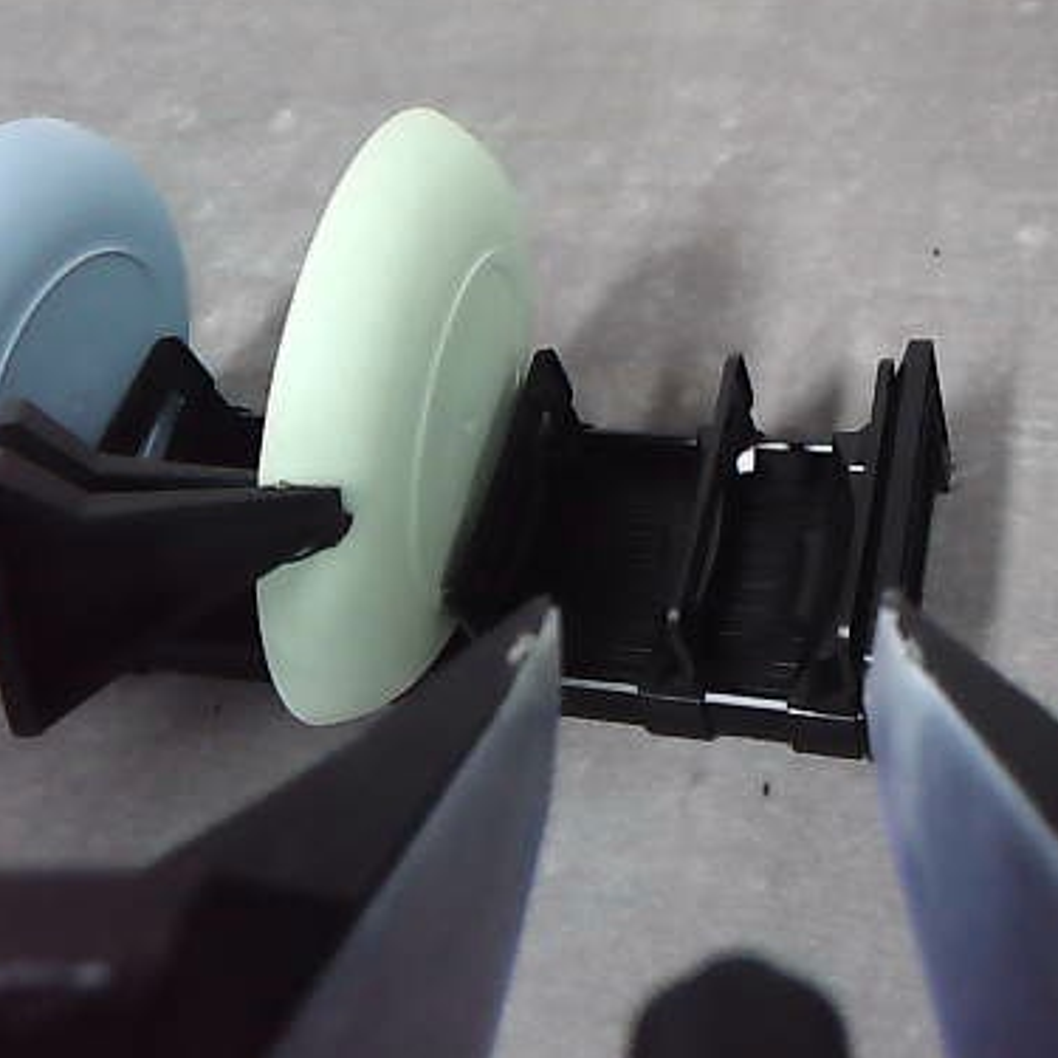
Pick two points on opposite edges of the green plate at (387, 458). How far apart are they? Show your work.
Real size ≈ 17.7 cm
Edge pixels: (303, 722), (464, 131)
Apparent size = √((464 - 303)² + (722 - 131)²) = 613 px
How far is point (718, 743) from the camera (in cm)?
44.2
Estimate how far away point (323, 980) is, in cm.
7.0
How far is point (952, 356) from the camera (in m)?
0.52
